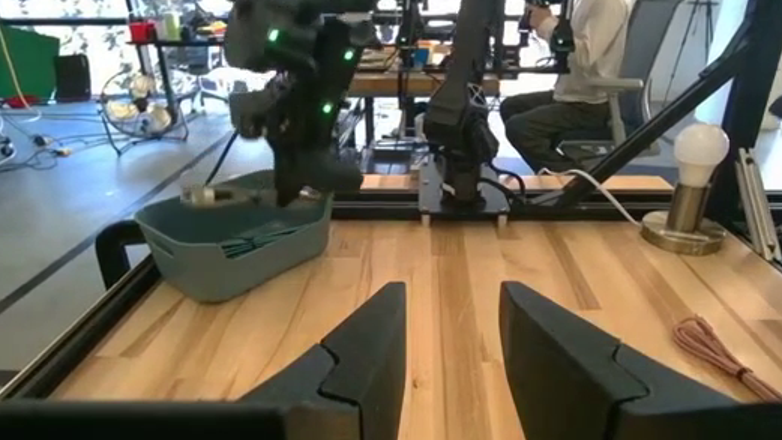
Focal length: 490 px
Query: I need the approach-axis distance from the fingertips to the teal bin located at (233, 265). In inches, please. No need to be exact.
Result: Around 14in
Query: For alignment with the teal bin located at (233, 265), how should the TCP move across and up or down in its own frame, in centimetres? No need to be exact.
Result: Left by 20cm / down by 16cm
